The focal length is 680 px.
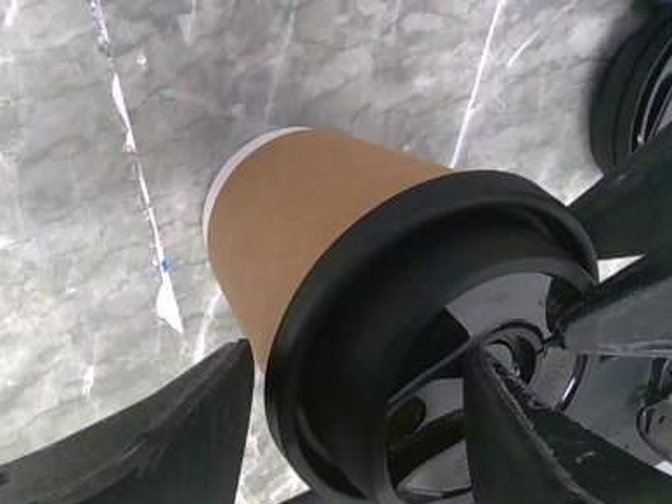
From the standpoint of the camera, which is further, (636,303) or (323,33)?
(323,33)

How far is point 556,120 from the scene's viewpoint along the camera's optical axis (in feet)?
0.90

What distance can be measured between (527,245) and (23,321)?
0.15 meters

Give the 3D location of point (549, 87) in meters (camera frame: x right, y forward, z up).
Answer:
(0.085, 0.265, 0.065)

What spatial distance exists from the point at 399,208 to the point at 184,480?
2.65 inches

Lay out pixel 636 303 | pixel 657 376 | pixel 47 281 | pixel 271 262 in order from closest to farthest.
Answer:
pixel 636 303 → pixel 271 262 → pixel 47 281 → pixel 657 376

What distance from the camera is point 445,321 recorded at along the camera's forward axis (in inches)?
5.30

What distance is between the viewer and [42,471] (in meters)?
0.08

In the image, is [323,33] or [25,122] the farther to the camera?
[323,33]

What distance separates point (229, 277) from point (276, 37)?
0.07m

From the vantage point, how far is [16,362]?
0.21m

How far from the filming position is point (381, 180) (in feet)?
0.50

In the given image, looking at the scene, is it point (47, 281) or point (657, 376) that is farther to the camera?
point (657, 376)

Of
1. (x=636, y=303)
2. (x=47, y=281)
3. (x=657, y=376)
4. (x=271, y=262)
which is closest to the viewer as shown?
(x=636, y=303)

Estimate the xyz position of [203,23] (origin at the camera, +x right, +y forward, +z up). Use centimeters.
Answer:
(-3.7, 19.5, 6.4)

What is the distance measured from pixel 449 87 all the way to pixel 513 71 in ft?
0.10

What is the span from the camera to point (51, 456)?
88 mm

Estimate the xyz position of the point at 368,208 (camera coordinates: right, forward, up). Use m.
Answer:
(0.007, 0.145, 0.009)

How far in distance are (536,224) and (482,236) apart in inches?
0.71

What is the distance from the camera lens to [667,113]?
274 mm

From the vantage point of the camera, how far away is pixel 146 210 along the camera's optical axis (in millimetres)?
210

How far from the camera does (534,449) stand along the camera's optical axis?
0.285 ft

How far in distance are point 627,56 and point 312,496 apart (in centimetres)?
22.7
